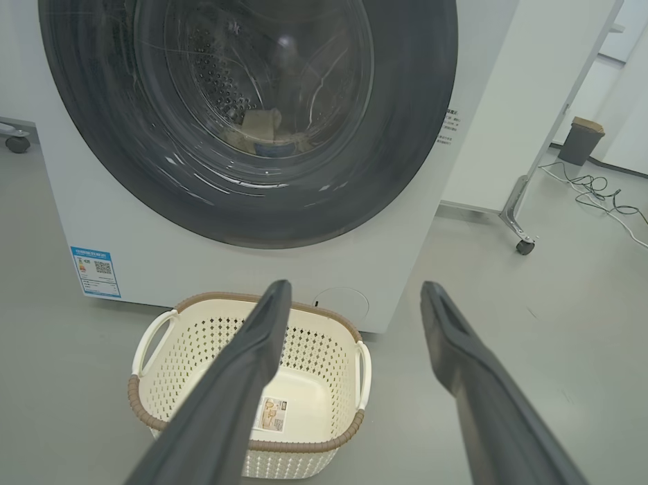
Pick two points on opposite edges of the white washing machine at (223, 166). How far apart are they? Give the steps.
Real span ~ 58.9 cm
Edge pixels: (46, 166), (452, 166)
Span in pixels = 452 - 46 = 406 px
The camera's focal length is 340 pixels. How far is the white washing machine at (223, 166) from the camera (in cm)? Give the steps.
Depth = focal length * real span / span in pixels = 340 * 58.9 / 406 = 49.3 cm
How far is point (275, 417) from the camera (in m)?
0.525
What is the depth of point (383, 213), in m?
0.536
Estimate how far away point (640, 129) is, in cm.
305.0
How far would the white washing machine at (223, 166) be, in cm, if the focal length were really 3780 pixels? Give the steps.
Depth = focal length * real span / span in pixels = 3780 * 58.9 / 406 = 548.4 cm
